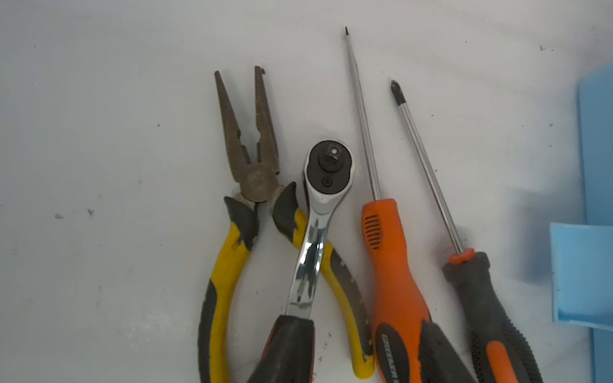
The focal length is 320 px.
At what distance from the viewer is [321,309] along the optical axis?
0.577ft

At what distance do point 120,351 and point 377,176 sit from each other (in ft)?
0.486

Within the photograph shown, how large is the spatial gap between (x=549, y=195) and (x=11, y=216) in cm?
29.2

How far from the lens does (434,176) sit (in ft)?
0.586

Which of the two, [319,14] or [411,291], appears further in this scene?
[319,14]

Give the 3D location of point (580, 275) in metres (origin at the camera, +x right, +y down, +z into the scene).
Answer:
(0.143, 0.041, 0.148)

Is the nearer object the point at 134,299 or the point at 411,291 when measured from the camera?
the point at 411,291

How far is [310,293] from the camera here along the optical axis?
16.1 cm

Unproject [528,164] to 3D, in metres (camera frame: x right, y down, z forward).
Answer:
(0.143, -0.016, 0.184)

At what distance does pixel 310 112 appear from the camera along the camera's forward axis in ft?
0.610

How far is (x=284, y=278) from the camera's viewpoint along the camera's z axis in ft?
0.584

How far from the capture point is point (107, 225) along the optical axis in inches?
7.07

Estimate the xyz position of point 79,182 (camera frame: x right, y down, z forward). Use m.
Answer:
(-0.110, -0.006, 0.181)

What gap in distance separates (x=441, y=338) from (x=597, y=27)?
259 mm

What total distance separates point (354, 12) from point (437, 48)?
0.058 meters

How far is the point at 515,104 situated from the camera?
0.188m

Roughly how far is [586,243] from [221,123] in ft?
0.676

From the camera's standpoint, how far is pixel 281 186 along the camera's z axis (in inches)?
6.72

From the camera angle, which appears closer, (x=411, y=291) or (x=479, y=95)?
(x=411, y=291)

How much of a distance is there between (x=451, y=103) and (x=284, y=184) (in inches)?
4.47

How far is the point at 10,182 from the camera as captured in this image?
0.181 m
